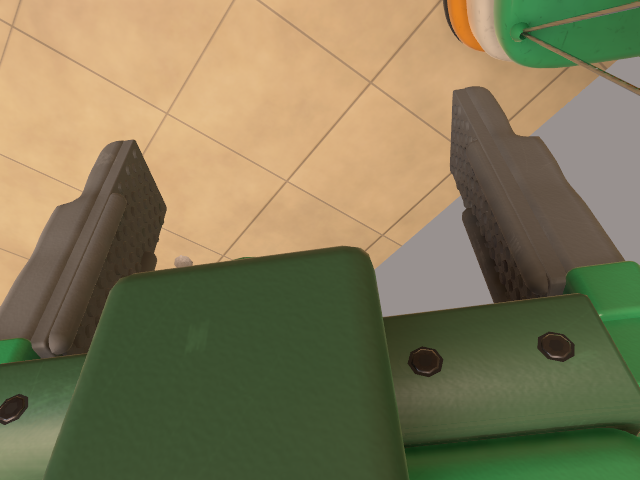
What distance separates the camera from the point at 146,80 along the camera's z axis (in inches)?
42.17

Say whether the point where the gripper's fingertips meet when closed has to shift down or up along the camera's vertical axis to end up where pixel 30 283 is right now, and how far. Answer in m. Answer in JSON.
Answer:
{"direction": "down", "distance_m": 0.037}

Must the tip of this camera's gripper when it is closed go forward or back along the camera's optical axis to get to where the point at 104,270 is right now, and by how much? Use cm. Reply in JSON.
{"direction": "back", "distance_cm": 3.5}

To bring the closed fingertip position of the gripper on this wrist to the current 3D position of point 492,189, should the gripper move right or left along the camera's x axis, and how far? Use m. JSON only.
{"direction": "right", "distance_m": 0.045}

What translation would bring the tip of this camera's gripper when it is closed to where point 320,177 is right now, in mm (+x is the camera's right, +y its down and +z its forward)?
(8, -133, 1109)

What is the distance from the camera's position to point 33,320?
3.89 inches

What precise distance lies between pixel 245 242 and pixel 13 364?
4.402 feet

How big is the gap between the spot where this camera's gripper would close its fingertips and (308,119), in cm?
102.6

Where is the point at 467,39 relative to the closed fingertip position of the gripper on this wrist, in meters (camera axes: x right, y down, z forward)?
(0.276, -0.339, 0.747)

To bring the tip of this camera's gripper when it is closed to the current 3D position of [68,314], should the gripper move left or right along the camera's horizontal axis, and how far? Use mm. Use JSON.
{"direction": "left", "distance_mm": 45}

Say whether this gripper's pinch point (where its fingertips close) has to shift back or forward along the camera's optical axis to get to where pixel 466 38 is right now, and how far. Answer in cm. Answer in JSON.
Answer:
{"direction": "forward", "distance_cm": 74.6}

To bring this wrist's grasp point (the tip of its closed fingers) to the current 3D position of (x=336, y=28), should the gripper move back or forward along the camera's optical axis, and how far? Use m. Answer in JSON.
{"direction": "forward", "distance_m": 0.854}

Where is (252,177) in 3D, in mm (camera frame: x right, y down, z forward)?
(-172, -159, 1257)

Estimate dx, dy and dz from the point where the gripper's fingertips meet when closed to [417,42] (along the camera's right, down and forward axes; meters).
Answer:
(0.211, -0.387, 0.880)

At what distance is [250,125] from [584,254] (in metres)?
1.119

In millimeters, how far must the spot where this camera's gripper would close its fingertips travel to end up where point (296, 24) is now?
941

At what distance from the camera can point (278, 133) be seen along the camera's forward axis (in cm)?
117.2

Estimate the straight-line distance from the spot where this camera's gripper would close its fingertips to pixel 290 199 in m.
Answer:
1.159

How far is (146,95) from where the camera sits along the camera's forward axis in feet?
3.592

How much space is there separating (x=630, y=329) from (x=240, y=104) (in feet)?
3.645
